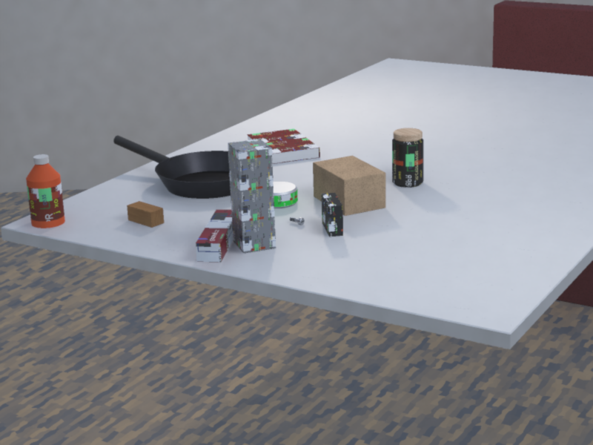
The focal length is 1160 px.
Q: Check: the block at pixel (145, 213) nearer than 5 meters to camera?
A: yes
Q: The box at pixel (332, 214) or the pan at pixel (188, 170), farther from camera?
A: pan
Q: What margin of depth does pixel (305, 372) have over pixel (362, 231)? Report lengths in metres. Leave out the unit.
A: 1.41
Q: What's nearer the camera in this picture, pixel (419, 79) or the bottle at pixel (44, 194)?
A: bottle at pixel (44, 194)
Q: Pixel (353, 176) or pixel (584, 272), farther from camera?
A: pixel (584, 272)
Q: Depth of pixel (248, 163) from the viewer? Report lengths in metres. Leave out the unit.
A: 2.17
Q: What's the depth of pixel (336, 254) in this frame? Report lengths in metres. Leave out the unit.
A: 2.21
